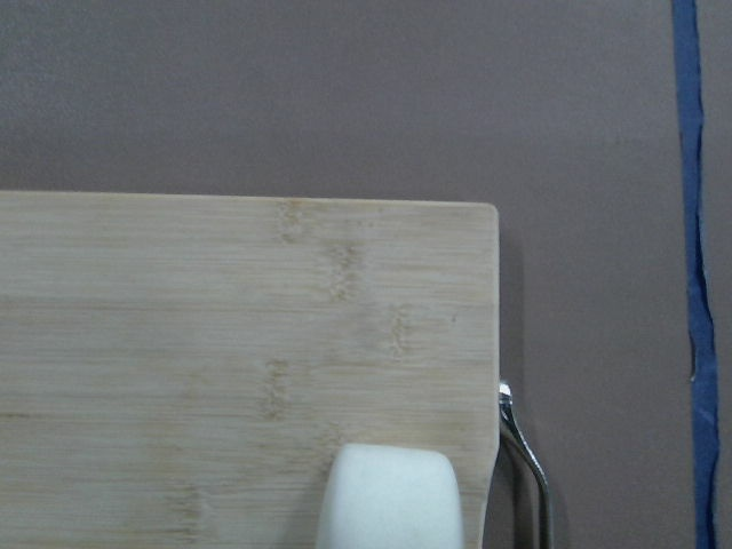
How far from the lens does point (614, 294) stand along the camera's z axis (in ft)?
0.63

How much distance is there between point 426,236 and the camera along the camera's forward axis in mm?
175

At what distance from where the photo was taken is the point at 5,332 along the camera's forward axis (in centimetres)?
17.2

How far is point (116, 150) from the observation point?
19.4 centimetres

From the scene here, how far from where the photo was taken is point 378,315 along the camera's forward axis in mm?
172

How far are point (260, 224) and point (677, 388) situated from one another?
158 mm

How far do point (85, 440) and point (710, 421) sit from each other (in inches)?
8.39

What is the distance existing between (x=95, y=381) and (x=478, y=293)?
127mm

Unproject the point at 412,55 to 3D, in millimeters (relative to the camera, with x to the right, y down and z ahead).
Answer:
(17, -84, 200)

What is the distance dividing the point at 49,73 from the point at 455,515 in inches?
8.07

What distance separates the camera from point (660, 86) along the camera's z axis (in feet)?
0.66

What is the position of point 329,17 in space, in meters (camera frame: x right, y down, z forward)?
(-0.014, -0.098, 0.201)

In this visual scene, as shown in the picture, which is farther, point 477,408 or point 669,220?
point 669,220

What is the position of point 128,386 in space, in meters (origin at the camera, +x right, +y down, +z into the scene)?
(-0.076, 0.035, 0.170)

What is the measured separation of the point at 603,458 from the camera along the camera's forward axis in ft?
0.61

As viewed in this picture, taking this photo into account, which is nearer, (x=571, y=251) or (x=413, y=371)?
(x=413, y=371)

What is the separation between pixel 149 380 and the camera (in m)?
0.17

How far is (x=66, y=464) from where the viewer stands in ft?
0.55

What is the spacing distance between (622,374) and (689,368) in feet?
0.08

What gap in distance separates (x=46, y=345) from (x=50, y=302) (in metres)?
0.01

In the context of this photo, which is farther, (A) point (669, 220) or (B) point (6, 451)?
(A) point (669, 220)
